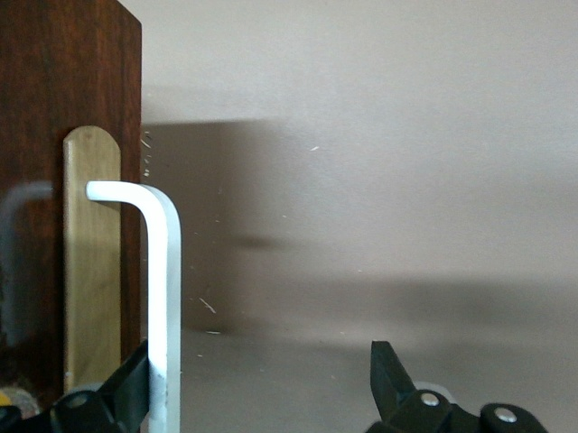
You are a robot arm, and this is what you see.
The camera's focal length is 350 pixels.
- What distance separates the point at 327,184 from the camera?
- ~264 mm.
- What's the distance to the handle at 165,288 from the camera position?
- ~129 mm.
- I want to know how far the point at 405,387 is from the camera.
- ~114 mm.
- Estimate the distance between the camera and the point at 358,152.
- ~260 mm.
- The point at 94,29 is how far from the camera?
- ~152 mm.
- Give me the depth of the point at 83,304.
- ~138 mm.
- Judging from the image, how far is the handle at 165,288 from the point at 235,386?
- ~190 mm.
- is the point at 207,337 further away than 200 mm from cam
Write 1 for yes and 0 for no.
- 1
